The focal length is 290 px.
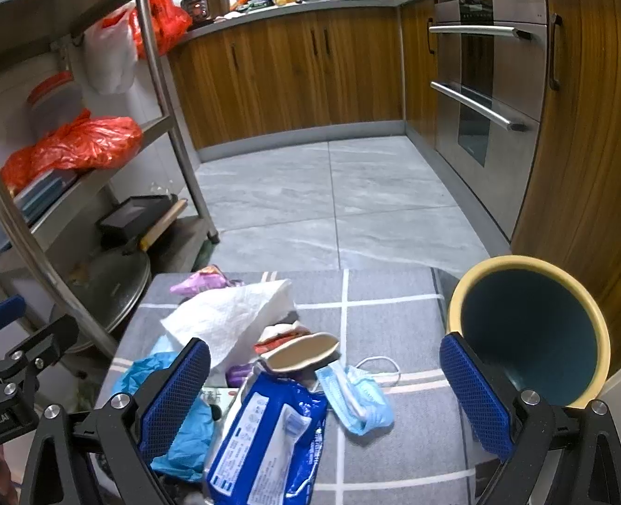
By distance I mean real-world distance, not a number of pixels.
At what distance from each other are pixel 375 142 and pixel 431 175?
469 millimetres

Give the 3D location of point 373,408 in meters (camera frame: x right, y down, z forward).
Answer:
(0.061, 0.154, 0.248)

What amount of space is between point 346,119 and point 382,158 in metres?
0.355

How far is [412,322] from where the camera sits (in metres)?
0.353

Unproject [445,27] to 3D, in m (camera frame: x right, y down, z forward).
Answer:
(0.380, -0.670, 0.574)

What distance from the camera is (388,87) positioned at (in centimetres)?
129.0

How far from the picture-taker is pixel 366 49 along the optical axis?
1151mm

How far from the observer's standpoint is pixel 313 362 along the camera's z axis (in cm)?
30.8

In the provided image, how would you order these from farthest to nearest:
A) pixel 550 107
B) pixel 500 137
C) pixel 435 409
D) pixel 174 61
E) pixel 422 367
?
pixel 174 61
pixel 500 137
pixel 550 107
pixel 422 367
pixel 435 409

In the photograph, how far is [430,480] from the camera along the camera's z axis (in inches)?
7.87

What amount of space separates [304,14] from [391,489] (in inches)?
64.33

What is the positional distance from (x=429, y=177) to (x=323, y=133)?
0.679 meters

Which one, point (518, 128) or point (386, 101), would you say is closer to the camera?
point (518, 128)

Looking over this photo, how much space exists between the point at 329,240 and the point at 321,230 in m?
0.058

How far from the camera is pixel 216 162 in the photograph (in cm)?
158.1

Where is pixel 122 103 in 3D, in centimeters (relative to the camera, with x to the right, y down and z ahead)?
(-78.4, -61.2, 86.7)

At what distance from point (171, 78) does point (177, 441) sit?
1656mm

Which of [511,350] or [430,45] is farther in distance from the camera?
[430,45]

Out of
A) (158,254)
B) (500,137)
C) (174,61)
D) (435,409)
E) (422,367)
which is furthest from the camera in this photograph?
(174,61)

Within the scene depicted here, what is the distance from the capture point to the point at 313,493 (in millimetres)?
214

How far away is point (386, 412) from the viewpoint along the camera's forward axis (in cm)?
25.0

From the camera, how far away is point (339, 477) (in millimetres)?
224

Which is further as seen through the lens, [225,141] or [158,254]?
[225,141]
